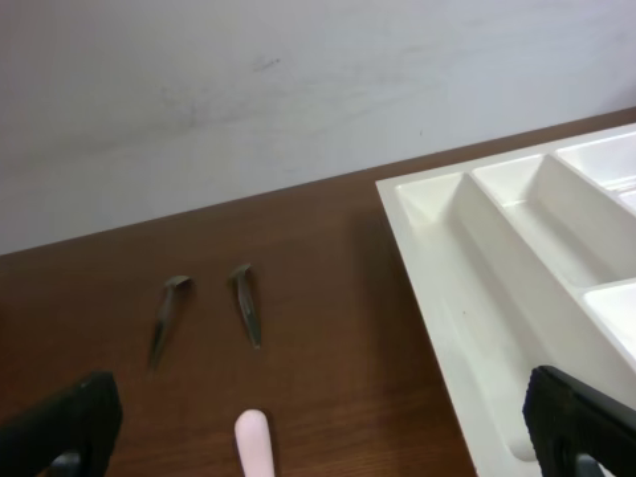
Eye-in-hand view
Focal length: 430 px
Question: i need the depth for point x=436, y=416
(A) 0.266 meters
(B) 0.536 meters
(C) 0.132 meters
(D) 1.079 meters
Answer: A

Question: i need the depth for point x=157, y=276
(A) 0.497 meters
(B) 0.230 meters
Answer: A

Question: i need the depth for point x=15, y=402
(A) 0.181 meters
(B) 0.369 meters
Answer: B

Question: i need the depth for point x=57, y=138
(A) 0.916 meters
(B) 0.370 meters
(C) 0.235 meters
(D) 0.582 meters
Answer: D

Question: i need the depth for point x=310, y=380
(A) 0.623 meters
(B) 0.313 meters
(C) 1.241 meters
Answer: B

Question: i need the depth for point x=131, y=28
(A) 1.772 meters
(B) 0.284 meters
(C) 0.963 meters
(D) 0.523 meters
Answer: D

